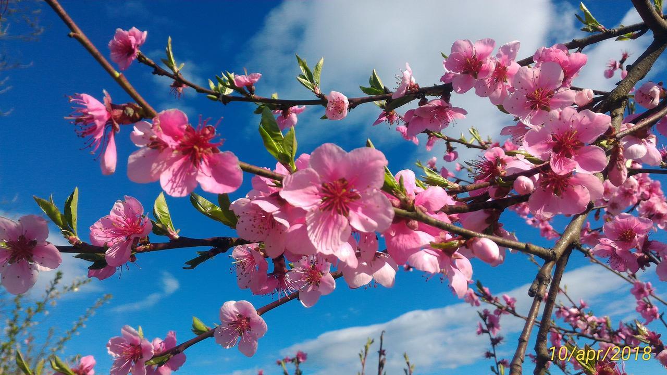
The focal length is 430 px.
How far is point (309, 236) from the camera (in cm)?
13.4
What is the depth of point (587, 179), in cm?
17.6
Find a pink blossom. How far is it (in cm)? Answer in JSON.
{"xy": [182, 156], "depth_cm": 14.0}
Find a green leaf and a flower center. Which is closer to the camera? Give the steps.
Green leaf: at (72, 210), depth ≈ 18.5 cm
Flower center: at (338, 196), depth ≈ 14.2 cm
Compare the depths: 14.2 < 18.5
Closer: flower center
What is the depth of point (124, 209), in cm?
20.1
